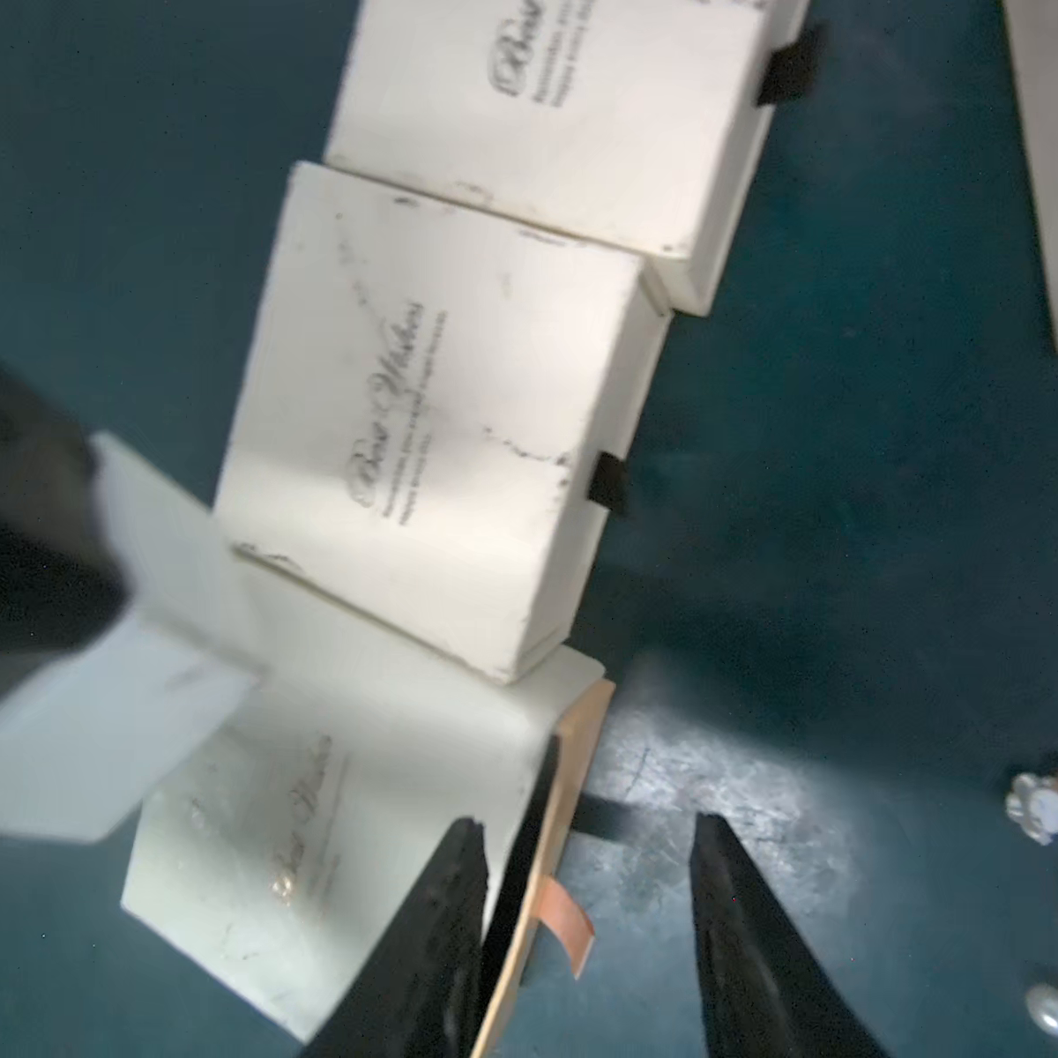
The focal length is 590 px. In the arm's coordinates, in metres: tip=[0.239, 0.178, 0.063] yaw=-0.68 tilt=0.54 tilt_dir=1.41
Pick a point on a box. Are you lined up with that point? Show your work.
Box: pixel (456, 354)
Where the gripper would land: (628, 741)
Gap right in the picture ≈ -0.028 m
Gap up in the picture ≈ 0.080 m
Picture right, in the arm's axes = (cos(yaw), sin(yaw)) = (cos(-0.68), sin(-0.68)) = (0.778, -0.629)
Picture up, in the arm's axes = (-sin(yaw), cos(yaw)) = (0.629, 0.778)
Move = gap right × picture right + gap up × picture up = -0.028 × (0.778, -0.629) + 0.080 × (0.629, 0.778) = (0.029, 0.080) m
New position = tip + move = (0.239, 0.178) + (0.029, 0.080) = (0.268, 0.258) m
Distance to move = √(0.029² + 0.080²) = 0.085 m
Lined up (within 0.02 m)? 0.085 ≥ 0.02, so no
